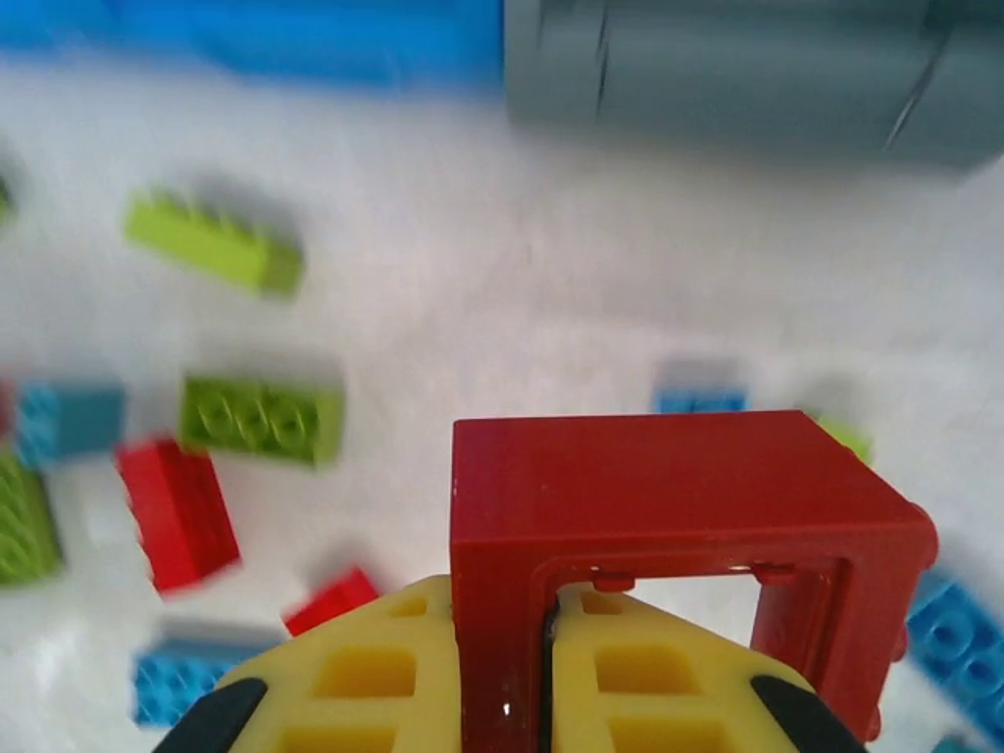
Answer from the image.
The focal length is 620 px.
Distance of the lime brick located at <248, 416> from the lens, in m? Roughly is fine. 0.25
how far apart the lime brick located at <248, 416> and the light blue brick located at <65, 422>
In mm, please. 75
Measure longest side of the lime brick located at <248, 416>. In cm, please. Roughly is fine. 7
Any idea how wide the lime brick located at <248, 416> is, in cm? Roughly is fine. 3
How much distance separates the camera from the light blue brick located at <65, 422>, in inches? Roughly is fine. 10
